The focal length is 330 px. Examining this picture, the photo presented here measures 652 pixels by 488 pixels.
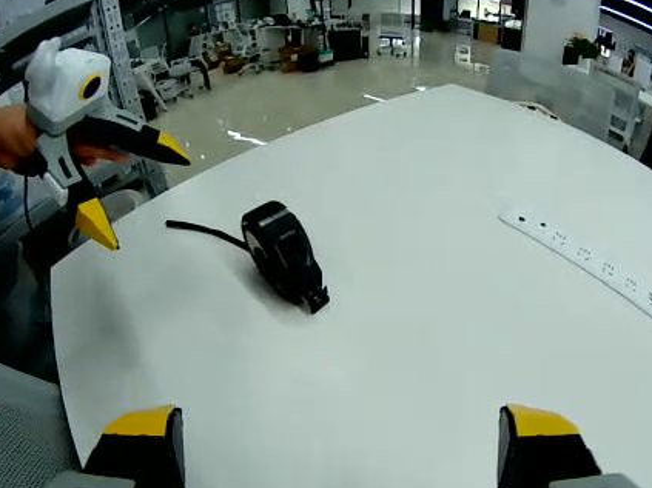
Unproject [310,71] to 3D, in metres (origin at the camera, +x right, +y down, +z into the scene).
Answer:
(-0.252, -2.503, 4.267)

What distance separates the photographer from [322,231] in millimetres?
405

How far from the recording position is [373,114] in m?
0.704

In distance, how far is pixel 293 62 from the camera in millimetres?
4184

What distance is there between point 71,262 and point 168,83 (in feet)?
14.654

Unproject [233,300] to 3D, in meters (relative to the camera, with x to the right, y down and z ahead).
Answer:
(-0.099, 0.060, 0.336)

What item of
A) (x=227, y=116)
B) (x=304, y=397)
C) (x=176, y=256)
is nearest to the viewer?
(x=304, y=397)

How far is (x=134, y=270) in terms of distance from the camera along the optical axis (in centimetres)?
38.7

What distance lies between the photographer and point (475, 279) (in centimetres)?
32.7

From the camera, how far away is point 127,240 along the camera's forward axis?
438mm

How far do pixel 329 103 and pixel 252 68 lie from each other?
2.443 m

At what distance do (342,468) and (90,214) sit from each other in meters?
0.286

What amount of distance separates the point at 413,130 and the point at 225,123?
2793mm

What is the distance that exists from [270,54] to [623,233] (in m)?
5.333

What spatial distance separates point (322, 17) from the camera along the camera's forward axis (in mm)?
4283

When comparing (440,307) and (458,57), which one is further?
(458,57)

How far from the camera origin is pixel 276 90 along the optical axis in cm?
366.1

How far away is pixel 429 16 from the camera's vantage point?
4.665 m

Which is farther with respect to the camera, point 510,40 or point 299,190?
point 510,40

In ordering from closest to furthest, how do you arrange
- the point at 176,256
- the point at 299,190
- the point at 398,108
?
the point at 176,256 < the point at 299,190 < the point at 398,108

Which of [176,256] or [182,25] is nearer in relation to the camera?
[176,256]

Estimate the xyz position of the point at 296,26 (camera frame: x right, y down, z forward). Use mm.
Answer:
(-492, -3310, 4169)

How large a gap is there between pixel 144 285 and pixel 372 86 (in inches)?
145.41
